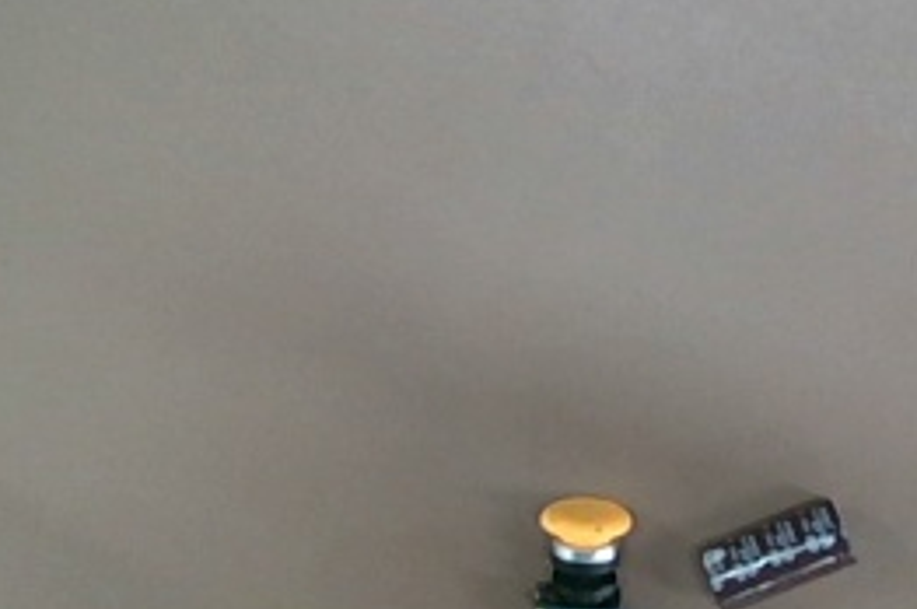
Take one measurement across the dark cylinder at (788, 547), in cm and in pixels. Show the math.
True span ≈ 6.2 cm
Endpoints: (704, 581), (841, 527)
Span in pixels = sqrt((841 - 704)^2 + (581 - 527)^2) = 147 px
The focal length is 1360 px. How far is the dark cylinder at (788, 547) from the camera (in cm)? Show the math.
Depth = focal length * true span / span in pixels = 1360 * 6.2 / 147 = 57.4 cm
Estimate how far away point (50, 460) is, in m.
0.605
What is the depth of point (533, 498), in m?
0.599
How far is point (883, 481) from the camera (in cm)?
59.3
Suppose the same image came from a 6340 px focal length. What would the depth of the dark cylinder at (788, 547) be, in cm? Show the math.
Depth = focal length * true span / span in pixels = 6340 * 6.2 / 147 = 267.4 cm
